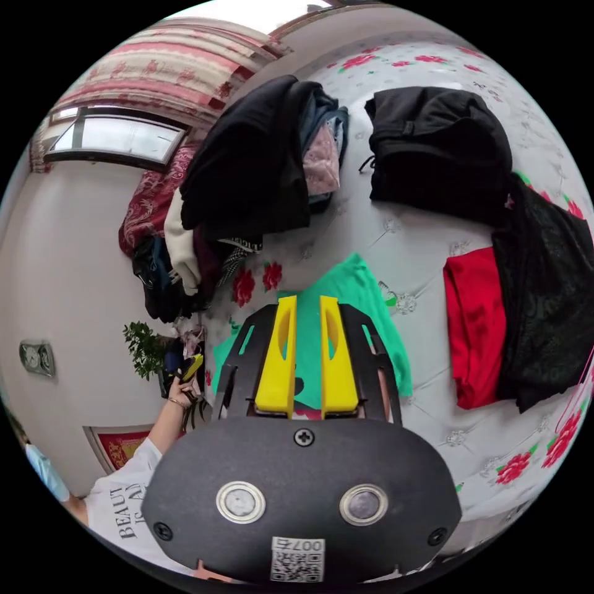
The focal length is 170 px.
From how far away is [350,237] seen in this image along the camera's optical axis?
303mm

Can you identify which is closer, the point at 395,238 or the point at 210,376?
the point at 395,238

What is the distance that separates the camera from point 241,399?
2.42 inches

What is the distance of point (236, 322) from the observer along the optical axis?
56.1cm

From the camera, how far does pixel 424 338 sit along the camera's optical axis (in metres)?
0.206

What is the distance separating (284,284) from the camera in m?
0.413

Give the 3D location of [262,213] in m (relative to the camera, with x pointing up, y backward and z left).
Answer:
(0.139, -0.244, 0.054)

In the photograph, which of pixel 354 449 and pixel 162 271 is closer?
pixel 354 449

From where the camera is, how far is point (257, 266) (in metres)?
0.503

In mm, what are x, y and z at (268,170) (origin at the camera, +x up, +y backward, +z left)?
(183, -195, 40)

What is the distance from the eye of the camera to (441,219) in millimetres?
192

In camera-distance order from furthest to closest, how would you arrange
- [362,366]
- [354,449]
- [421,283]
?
[421,283], [362,366], [354,449]

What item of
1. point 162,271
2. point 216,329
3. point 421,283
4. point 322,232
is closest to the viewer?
point 421,283

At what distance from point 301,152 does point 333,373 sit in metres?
0.322

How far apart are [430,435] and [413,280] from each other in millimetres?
244

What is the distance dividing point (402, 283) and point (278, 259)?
0.301 metres

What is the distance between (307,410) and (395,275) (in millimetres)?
306

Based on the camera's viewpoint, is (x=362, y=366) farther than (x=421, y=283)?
No

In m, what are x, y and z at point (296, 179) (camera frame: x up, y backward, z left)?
(0.168, -0.201, 0.002)

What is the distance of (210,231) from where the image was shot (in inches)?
12.99

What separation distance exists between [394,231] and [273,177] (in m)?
0.207

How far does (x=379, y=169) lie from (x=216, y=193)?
0.263 meters

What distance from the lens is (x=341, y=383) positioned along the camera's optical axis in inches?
2.60
